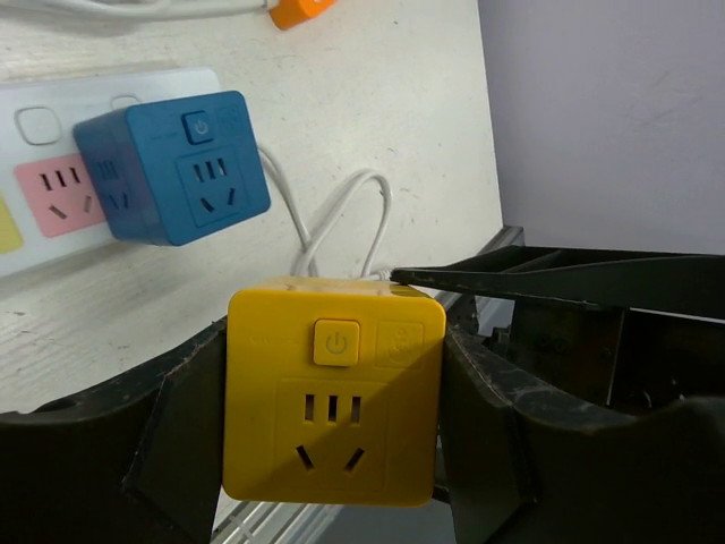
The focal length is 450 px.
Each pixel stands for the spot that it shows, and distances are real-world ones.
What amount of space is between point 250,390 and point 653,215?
0.654 m

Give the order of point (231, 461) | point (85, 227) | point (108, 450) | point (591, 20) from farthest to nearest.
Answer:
point (591, 20)
point (85, 227)
point (231, 461)
point (108, 450)

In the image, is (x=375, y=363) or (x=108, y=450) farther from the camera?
(x=375, y=363)

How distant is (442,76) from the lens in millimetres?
508

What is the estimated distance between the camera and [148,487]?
0.079m

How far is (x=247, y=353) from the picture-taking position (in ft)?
0.393

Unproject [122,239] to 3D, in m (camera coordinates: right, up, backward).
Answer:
(-0.115, 0.018, -0.221)

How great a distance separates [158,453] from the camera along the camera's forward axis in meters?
0.083

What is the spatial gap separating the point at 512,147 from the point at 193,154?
57.1cm

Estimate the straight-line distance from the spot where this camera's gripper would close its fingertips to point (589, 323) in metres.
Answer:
0.104

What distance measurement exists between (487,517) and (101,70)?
0.276m

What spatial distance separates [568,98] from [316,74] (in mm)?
393

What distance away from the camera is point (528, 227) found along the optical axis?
706 mm

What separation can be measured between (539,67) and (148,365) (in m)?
0.640

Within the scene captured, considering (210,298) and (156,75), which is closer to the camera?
(156,75)

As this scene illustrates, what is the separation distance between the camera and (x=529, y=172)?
0.661 m

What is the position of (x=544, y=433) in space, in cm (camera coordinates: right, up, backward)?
(2.6, -2.1, -6.0)

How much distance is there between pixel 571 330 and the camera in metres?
0.182

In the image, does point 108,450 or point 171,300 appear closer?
point 108,450

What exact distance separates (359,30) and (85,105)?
0.267 meters

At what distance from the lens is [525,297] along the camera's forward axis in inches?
6.01

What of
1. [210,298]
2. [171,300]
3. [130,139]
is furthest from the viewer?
[210,298]

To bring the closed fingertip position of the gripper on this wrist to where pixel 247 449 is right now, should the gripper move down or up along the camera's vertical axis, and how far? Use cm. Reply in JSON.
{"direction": "down", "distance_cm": 3.0}

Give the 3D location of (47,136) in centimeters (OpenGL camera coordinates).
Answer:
(-13.9, 6.3, -19.8)

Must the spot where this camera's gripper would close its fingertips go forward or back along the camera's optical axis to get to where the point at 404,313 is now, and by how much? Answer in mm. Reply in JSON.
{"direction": "back", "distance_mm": 29}

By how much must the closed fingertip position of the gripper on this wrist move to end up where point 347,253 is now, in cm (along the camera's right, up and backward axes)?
(-0.1, 3.8, -26.2)

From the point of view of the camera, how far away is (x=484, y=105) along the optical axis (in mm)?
596
